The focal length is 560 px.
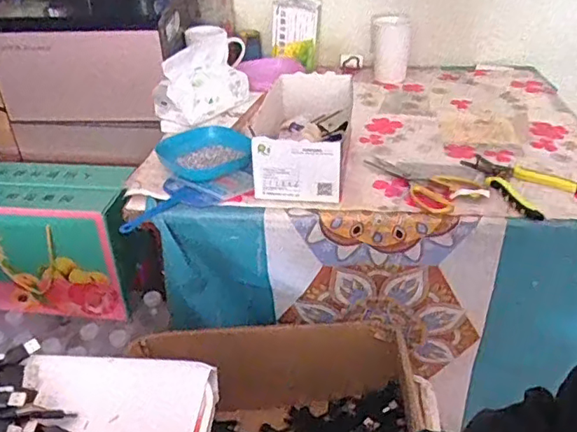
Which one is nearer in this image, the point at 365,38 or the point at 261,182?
the point at 261,182

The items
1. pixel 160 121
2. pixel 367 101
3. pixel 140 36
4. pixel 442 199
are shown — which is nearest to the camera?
pixel 442 199

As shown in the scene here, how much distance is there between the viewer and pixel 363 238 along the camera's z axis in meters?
0.767

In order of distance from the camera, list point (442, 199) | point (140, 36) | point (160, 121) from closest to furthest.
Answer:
point (442, 199) < point (140, 36) < point (160, 121)

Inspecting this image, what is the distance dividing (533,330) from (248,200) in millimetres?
461

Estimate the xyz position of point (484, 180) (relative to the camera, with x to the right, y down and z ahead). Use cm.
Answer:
(27.8, -5.0, 79.6)

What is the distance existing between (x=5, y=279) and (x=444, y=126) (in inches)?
32.52

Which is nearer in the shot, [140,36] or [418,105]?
[140,36]

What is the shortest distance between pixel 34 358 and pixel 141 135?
0.508m

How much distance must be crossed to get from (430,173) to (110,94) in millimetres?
548

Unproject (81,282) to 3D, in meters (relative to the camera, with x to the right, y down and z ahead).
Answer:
(-0.364, 0.118, 0.987)

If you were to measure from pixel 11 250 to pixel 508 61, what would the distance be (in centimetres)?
106.0

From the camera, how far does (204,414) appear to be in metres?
0.521

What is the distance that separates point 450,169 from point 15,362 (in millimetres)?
621

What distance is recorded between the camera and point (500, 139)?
0.917 m

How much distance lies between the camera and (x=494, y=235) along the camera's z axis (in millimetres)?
741

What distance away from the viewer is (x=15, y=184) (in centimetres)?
99.1

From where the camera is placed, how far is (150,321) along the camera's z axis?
1080 mm

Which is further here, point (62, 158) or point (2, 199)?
point (62, 158)

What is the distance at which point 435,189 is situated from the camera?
78.6 cm

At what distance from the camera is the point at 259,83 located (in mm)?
1081

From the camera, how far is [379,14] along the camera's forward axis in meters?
1.169

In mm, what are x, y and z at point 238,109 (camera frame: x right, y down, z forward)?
(-88, -188, 988)
